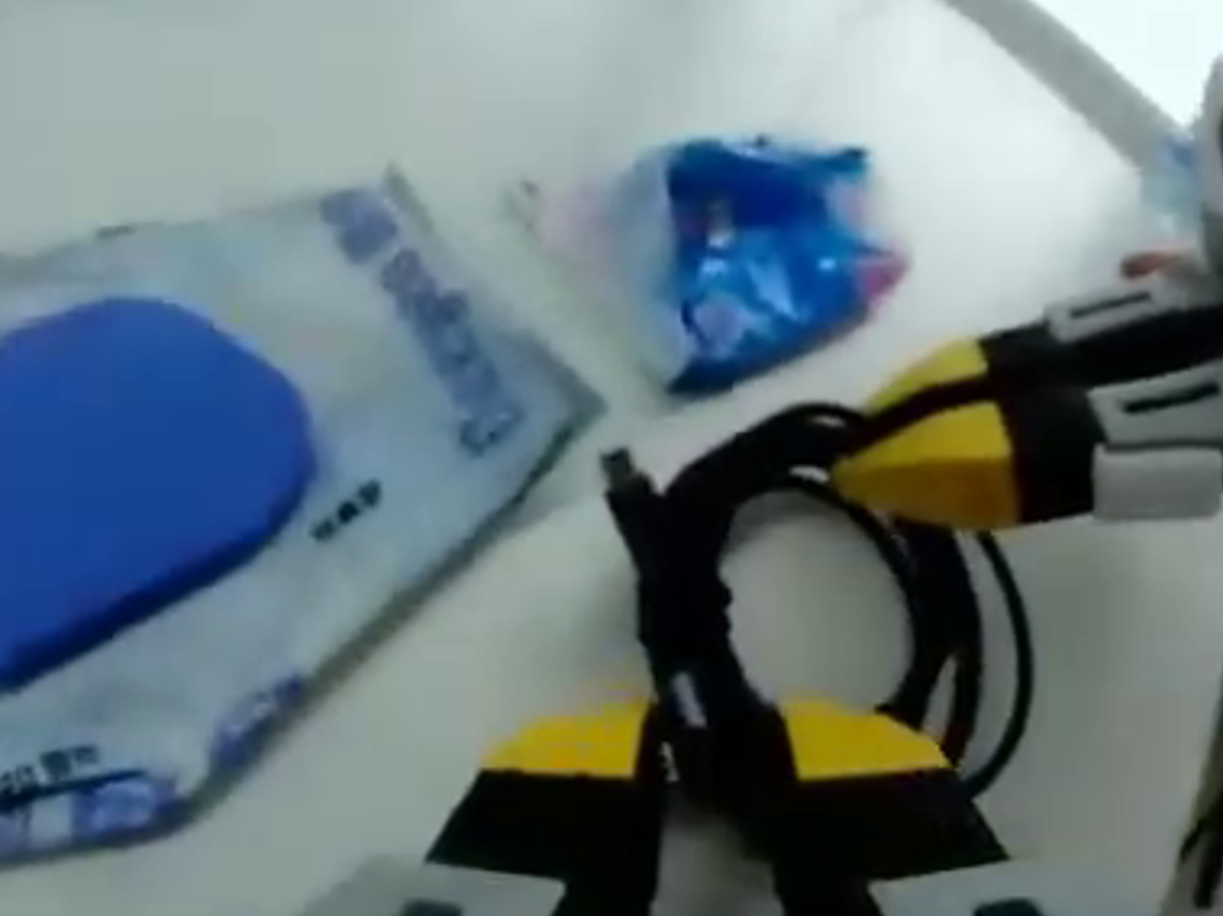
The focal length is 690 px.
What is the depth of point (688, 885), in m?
0.113
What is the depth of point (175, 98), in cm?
16.7
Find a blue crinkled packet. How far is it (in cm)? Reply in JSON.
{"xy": [766, 253], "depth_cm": 22.7}
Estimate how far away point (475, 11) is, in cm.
29.2
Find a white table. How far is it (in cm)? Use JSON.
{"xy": [230, 14], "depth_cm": 20.7}
